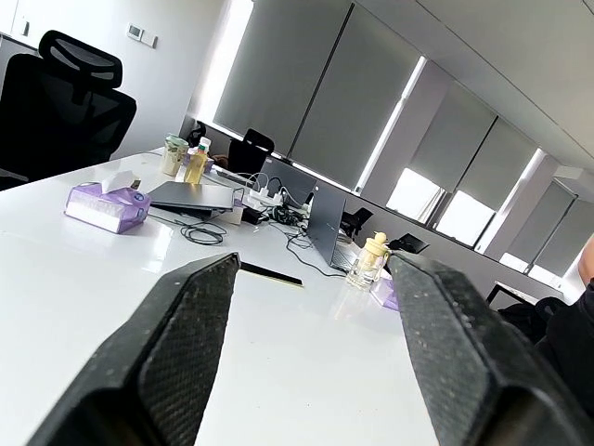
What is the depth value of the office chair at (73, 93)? 128.4 cm.
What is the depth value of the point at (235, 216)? 91.2 cm.
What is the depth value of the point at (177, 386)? 6.1 cm.
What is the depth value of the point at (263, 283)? 62.1 cm.
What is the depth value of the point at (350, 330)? 60.0 cm.
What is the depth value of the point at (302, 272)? 79.3 cm.
